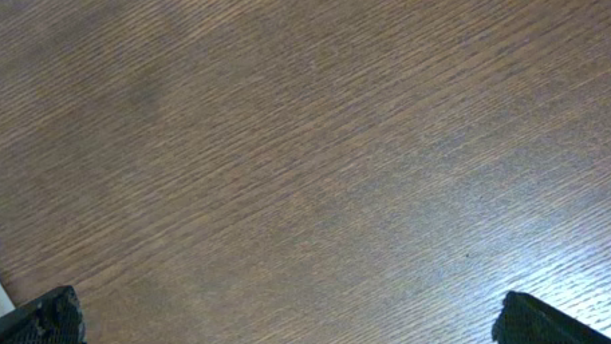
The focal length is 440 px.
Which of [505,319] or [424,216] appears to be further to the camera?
[424,216]

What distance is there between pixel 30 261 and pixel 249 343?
13.6 centimetres

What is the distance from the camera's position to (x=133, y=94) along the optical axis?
0.244 metres

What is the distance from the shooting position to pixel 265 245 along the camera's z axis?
249mm

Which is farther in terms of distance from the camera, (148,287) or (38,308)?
(148,287)

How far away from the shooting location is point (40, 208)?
0.809 ft

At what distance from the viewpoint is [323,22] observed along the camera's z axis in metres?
0.242

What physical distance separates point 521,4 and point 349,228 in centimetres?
15.9

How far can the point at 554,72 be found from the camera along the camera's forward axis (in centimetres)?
24.5

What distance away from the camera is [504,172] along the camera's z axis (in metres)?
0.248

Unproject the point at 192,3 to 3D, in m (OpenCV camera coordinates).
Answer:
(-0.065, -0.096, 0.241)

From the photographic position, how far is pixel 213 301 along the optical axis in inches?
9.86

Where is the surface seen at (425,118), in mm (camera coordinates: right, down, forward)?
(67, -30, 246)

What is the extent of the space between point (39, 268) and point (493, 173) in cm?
26.6

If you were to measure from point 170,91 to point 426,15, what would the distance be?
15.1cm

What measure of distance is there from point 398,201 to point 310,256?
5.9 centimetres

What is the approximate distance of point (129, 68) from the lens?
0.243m

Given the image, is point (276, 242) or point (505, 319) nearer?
point (505, 319)

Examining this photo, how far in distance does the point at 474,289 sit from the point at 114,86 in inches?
9.28

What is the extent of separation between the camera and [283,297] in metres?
0.251

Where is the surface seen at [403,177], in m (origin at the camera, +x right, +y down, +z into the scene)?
(0.055, 0.003, 0.247)
